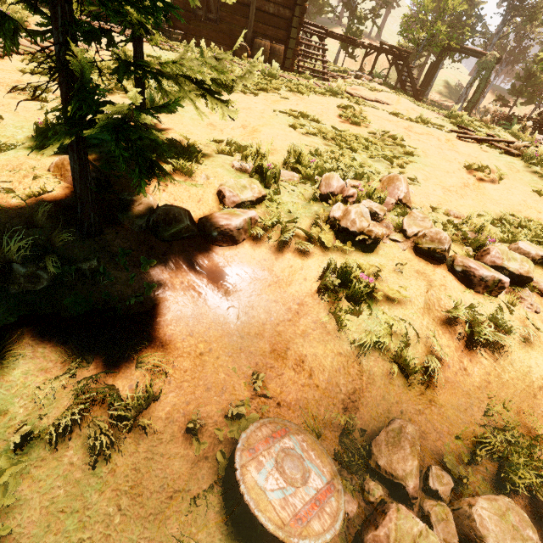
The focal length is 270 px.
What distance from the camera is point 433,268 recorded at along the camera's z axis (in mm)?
3145

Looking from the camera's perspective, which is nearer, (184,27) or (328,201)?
(328,201)

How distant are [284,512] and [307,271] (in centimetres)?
198

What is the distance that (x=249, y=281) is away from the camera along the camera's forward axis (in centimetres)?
277

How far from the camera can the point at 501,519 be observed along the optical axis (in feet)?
6.09

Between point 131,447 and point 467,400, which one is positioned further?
point 467,400

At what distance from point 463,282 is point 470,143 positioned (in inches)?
220

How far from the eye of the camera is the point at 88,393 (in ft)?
6.12

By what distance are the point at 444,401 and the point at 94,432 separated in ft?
9.19

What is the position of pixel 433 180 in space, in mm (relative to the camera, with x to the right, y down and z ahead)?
(2962, -1663, 4949)

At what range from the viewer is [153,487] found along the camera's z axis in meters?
1.77

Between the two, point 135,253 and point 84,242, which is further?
point 135,253

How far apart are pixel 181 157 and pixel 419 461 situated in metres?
3.92

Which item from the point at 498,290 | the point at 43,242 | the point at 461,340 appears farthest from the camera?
the point at 498,290

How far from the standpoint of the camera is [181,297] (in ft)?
7.90

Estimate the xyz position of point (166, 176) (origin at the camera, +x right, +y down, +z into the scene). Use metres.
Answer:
(-0.54, -0.50, 1.41)

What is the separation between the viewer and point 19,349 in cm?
179

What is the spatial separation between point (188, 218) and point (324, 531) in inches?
100

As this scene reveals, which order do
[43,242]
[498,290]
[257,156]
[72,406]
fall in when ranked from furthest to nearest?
[257,156] → [498,290] → [43,242] → [72,406]

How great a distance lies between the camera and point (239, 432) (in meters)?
2.04

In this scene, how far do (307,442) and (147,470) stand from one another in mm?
1118

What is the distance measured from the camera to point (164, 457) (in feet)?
6.10

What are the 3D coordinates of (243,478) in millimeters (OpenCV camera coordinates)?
(-168, 1224, 1602)
